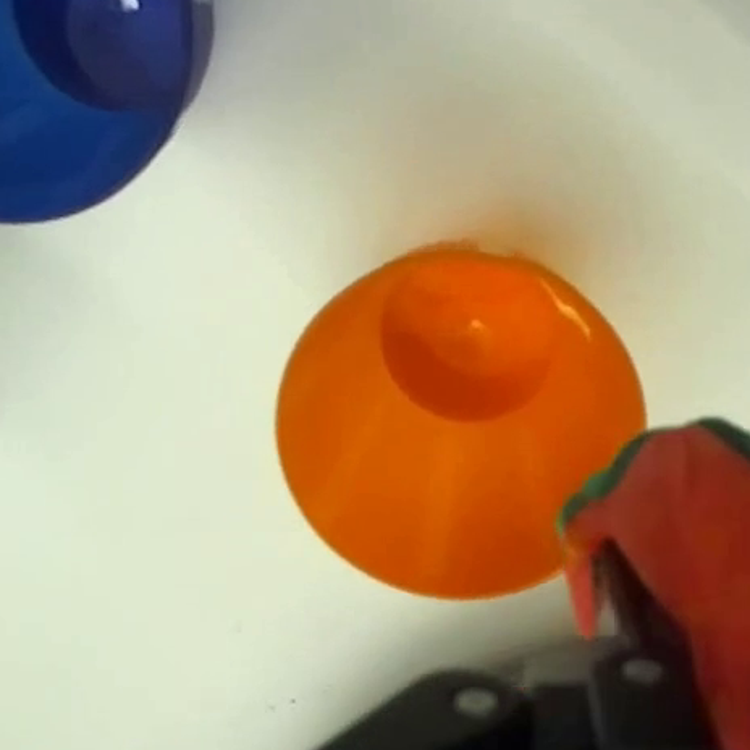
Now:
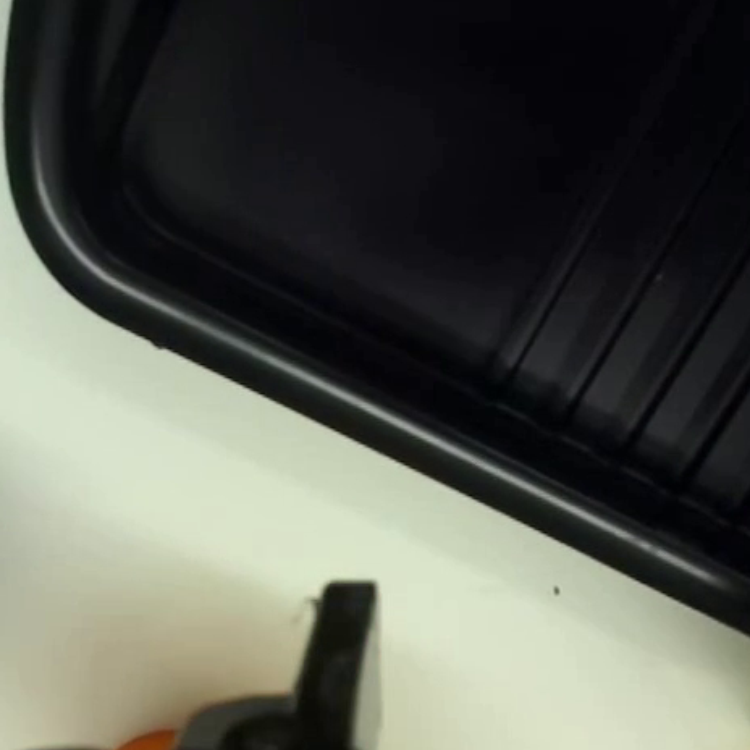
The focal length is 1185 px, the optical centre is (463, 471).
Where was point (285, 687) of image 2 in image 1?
[613, 229]
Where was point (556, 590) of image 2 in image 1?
out of view
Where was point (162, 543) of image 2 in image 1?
[538, 38]
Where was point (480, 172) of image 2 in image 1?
out of view
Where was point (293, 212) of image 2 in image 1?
out of view
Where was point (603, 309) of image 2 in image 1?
out of view
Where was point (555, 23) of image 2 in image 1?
out of view
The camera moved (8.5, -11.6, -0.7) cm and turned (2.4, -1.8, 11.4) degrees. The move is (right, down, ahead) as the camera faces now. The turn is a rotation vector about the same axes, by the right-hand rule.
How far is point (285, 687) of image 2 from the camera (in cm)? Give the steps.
Match in image 1: (613, 229)
Lens distortion: small
Corrected for the turn = (613, 229) rotated by (-2.4, 1.8, -11.4) degrees = (604, 251)
Shift in y = 251 - 687 = -436 px
Pixels from centre = 251 - 471 = -220 px
Depth = (focal length * move down - pixels from centre * move ahead) / shift = (1185 * (-11.6) - (-220) * (-0.7)) / (-436) = (-13746 - 154) / (-436) = -13900 / (-436) = 31.9 cm
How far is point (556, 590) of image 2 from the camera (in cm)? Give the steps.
Match in image 1: out of view, so can't triangulate
Estimated depth ≈ 30.9 cm
